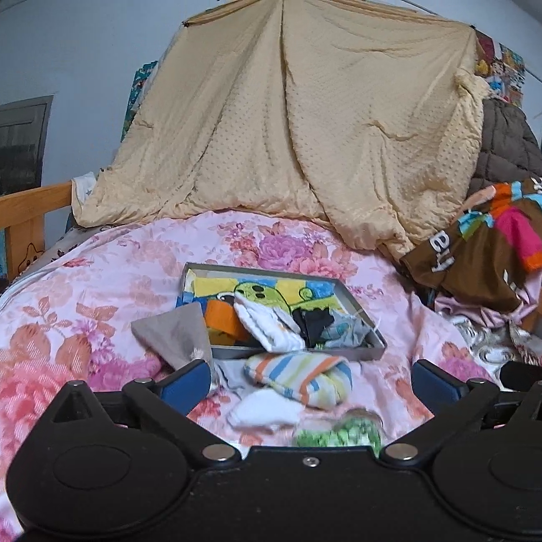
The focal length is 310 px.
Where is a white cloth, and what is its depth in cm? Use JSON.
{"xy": [266, 325], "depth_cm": 42.5}
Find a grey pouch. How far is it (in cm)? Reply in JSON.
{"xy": [174, 334], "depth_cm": 39.0}
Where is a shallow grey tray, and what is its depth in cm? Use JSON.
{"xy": [372, 329], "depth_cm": 52.3}
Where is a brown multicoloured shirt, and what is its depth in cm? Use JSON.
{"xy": [495, 246], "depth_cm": 61.4}
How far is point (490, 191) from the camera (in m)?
0.734
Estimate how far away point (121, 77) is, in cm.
92.5
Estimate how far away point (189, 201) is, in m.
0.759
